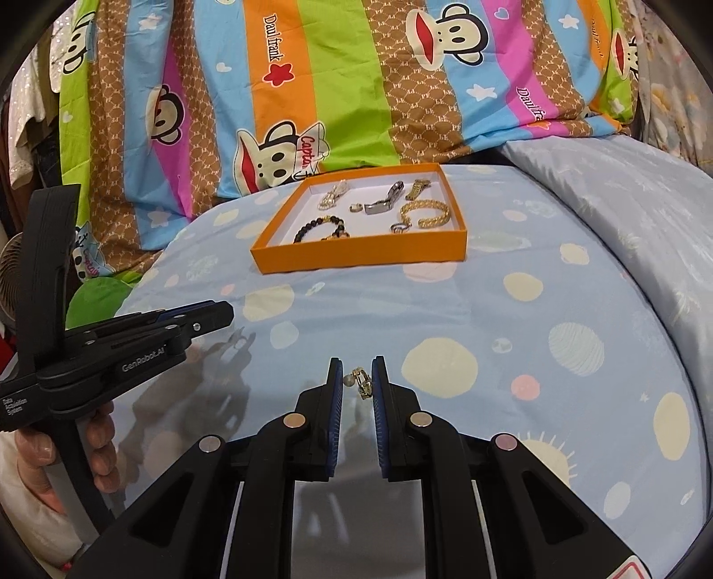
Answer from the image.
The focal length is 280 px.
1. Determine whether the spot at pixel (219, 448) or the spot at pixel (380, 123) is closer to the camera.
the spot at pixel (219, 448)
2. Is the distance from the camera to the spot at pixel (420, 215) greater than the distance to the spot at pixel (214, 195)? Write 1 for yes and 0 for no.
0
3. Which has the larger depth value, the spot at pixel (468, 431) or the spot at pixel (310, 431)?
the spot at pixel (468, 431)
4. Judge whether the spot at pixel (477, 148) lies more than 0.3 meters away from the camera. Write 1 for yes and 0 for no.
1
